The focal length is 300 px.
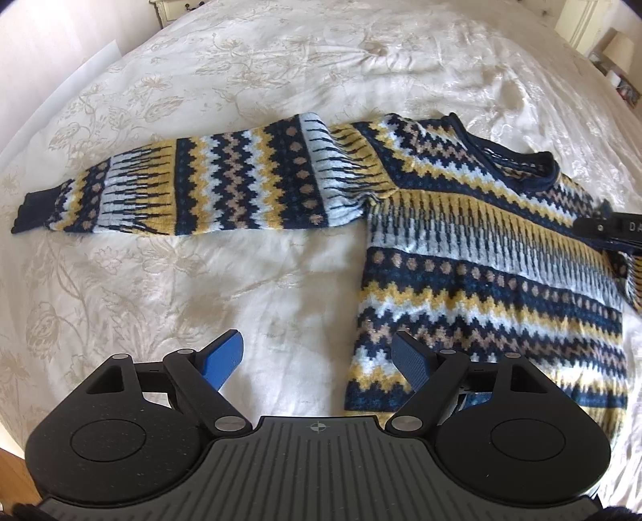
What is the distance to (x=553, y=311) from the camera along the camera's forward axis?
23.9 cm

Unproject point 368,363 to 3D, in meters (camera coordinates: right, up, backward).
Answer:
(0.037, -0.070, -0.205)

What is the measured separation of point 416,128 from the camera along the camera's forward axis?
1.005ft

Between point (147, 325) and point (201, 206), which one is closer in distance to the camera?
point (147, 325)

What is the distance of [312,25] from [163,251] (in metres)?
0.52

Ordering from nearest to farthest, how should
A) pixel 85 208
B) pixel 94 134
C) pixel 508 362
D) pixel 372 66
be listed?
1. pixel 508 362
2. pixel 85 208
3. pixel 94 134
4. pixel 372 66

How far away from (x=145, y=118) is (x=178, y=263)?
0.21 meters

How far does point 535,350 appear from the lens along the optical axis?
0.704 feet

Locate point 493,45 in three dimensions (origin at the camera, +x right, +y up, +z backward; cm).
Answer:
(48.2, 60.3, -53.3)

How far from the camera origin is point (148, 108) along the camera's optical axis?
0.998ft

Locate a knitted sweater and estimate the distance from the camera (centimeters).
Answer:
(482, 241), 26.5 centimeters

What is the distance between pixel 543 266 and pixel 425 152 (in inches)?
7.44

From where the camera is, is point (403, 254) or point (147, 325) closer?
point (147, 325)

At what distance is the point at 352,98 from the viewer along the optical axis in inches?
13.44

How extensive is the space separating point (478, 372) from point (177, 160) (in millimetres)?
303

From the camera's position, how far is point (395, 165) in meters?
0.29

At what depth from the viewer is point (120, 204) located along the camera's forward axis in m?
0.24

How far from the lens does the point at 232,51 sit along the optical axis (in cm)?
38.6
